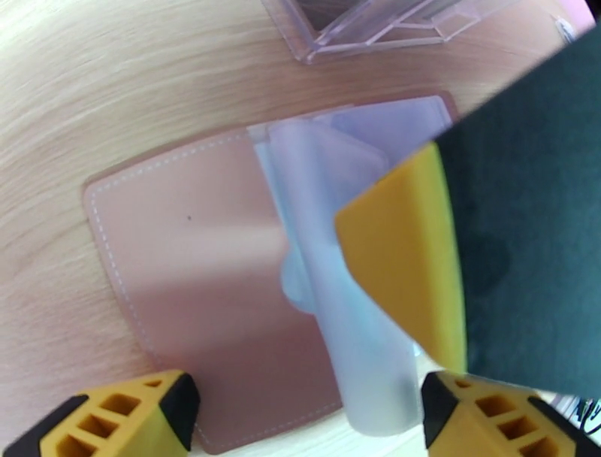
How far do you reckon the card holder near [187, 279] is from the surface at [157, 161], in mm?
About 40 mm apart.
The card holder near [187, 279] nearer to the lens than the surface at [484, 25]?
yes
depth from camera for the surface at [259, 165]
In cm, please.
Roughly 10.5 cm.
